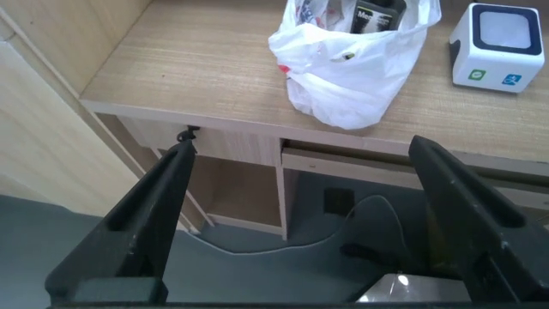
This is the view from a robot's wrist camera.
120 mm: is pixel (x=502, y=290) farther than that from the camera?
no
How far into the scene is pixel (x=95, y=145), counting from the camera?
around 510 mm
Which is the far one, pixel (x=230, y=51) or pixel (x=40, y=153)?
pixel (x=40, y=153)
